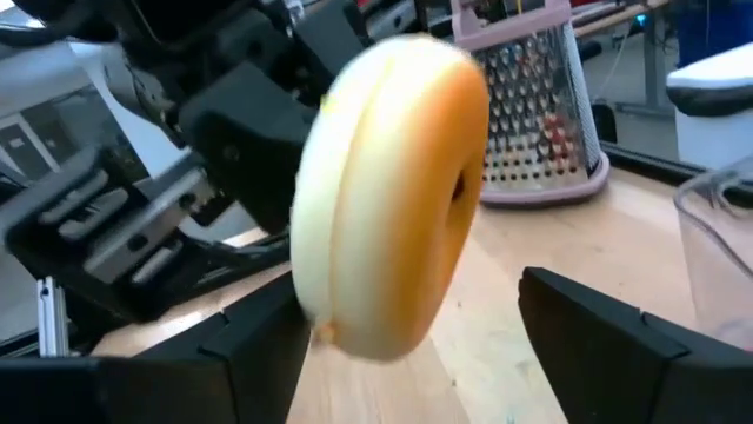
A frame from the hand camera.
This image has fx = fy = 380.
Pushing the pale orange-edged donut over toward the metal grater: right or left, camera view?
Right

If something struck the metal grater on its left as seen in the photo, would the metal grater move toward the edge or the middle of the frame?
The edge

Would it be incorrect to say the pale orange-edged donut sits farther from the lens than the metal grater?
Yes

